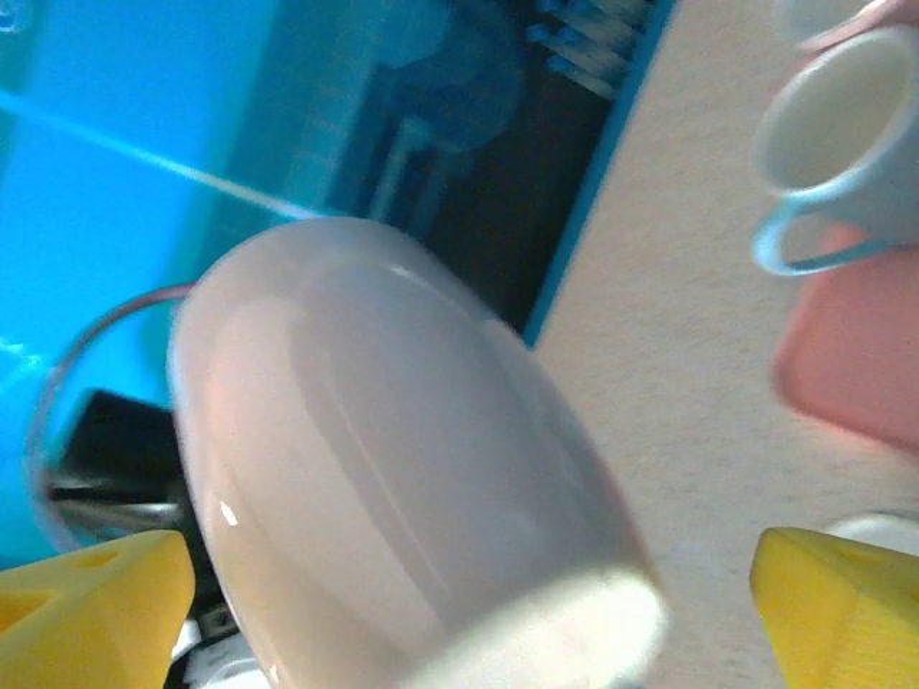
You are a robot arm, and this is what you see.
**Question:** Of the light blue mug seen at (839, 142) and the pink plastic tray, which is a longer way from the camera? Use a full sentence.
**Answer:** Of the light blue mug seen at (839, 142) and the pink plastic tray, the one sitting further away is the pink plastic tray.

